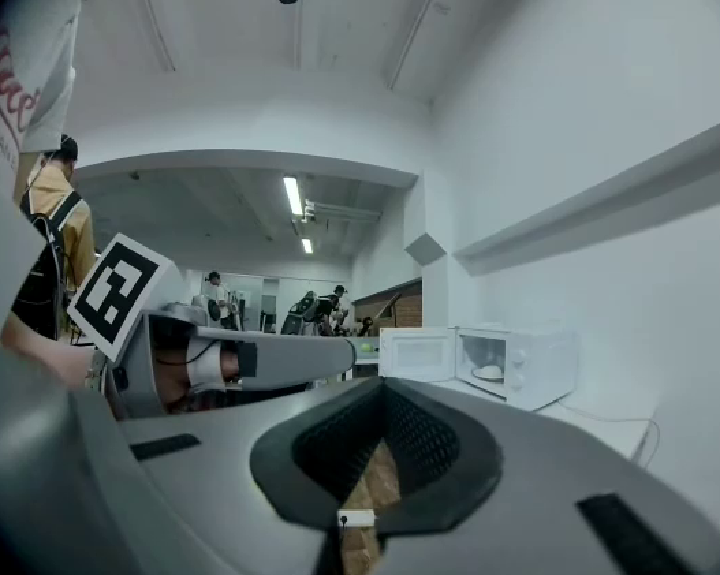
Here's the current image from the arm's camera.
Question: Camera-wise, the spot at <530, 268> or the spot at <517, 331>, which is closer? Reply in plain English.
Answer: The nearer one is the spot at <517, 331>.

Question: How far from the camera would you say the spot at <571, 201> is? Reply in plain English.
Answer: Roughly 19.3 inches from the viewpoint.

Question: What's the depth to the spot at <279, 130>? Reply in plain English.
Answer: Close to 52.0 inches.

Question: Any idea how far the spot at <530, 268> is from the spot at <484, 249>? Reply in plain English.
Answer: ~14.3 inches

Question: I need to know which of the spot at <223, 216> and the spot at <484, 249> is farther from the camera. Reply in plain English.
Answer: the spot at <223, 216>

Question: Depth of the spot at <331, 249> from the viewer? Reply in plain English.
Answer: Roughly 239.7 inches from the viewpoint.

